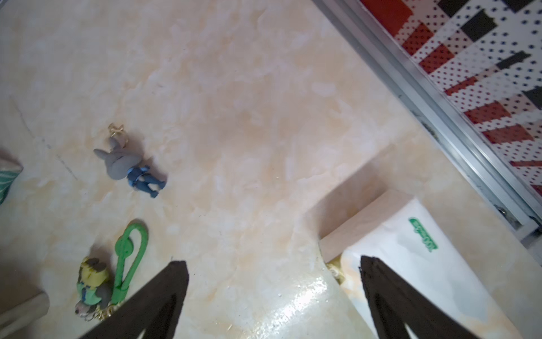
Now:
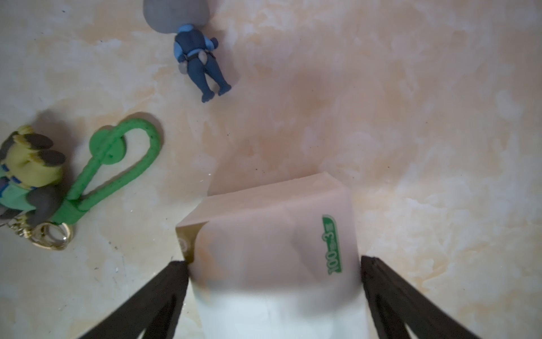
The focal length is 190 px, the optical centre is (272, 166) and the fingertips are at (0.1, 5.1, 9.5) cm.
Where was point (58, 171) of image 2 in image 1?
[104, 272]
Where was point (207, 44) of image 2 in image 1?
[143, 170]
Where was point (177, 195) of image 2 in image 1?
[167, 255]
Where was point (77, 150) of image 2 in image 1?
[111, 257]
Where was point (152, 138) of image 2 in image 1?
[140, 230]
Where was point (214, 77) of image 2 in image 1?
[154, 183]
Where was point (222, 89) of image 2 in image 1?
[161, 186]
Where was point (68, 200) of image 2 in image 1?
[115, 287]
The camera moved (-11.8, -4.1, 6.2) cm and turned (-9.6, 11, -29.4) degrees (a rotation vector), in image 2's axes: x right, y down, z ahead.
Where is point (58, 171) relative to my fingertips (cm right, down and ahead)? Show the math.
Match in image 1: (104, 272)
Lens distortion: small, but non-square pixels can throw off triangulation
Depth by eye ~ 12.1 cm
Right of the camera = (x - centre x) * depth / focal length = (58 - 272) * 12.1 / 190 = -13.6 cm
Down from the camera = (y - centre y) * depth / focal length = (171 - 166) * 12.1 / 190 = 0.3 cm
Offset = (right, down, depth) - fingertips = (-13.6, 0.3, 12.1) - (0.1, 5.1, 9.5) = (-13.7, -4.8, 2.6) cm
Would closing now pinch that exact spot? no
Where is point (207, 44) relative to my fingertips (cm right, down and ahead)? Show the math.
Match in image 1: (143, 170)
Lens distortion: small
Corrected for the turn = (143, 170) rotated by (9.6, -11, 29.4) degrees = (103, 48)
Shift in x = 103 - 207 = -104 px
Pixels from centre = 103 - 272 = -169 px
Depth = (focal length * move right - pixels from centre * move ahead) / shift = (190 * (-11.8) - (-169) * 6.2) / (-104) = (-2242 - (-1047.8)) / (-104) = -1194.2 / (-104) = 11.5 cm
Right of the camera ~ -3.9 cm
Down from the camera ~ -6.9 cm
Offset = (right, down, depth) - fingertips = (-3.9, -6.9, 11.5) - (0.1, 5.1, 9.5) = (-4.0, -12.0, 2.0) cm
Would closing now pinch that exact spot? no
